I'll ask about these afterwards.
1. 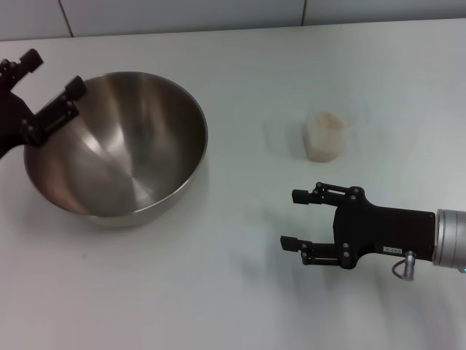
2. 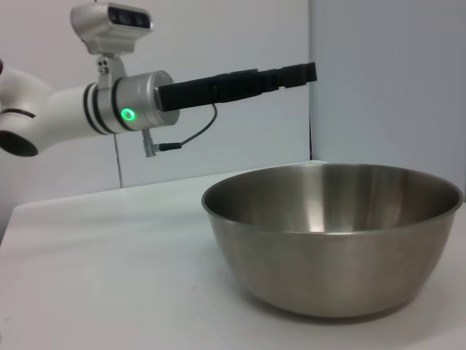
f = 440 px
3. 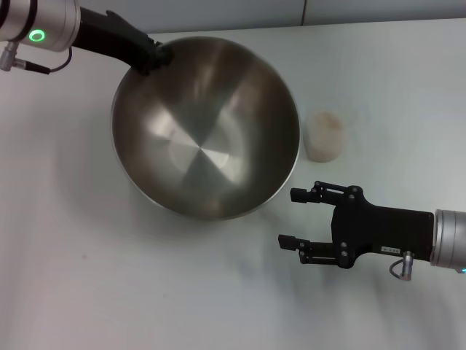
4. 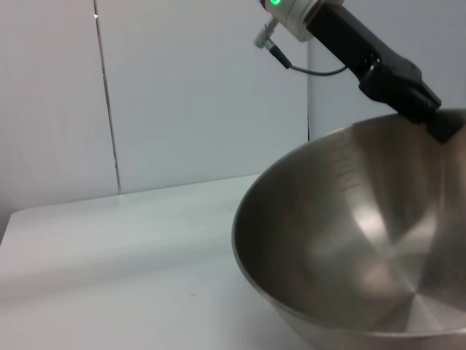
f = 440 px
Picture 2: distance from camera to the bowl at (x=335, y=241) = 32 centimeters
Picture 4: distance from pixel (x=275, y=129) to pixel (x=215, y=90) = 15 centimeters
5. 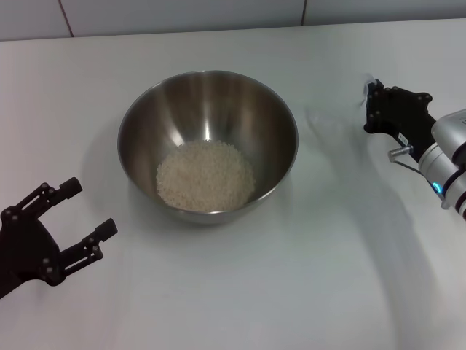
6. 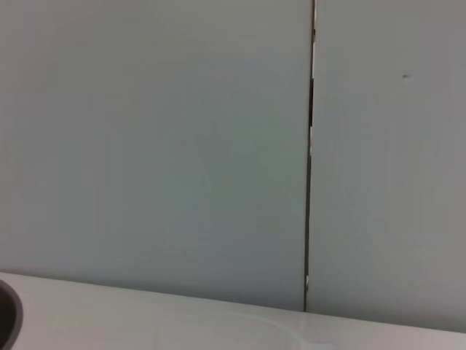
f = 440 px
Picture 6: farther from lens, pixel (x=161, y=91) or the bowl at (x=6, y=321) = Pixel (x=161, y=91)
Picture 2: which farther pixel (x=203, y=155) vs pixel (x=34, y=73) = Pixel (x=203, y=155)
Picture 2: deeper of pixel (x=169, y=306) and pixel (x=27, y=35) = Pixel (x=27, y=35)
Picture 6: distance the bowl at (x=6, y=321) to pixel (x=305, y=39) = 30 centimeters
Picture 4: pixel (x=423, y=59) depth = 78 centimeters
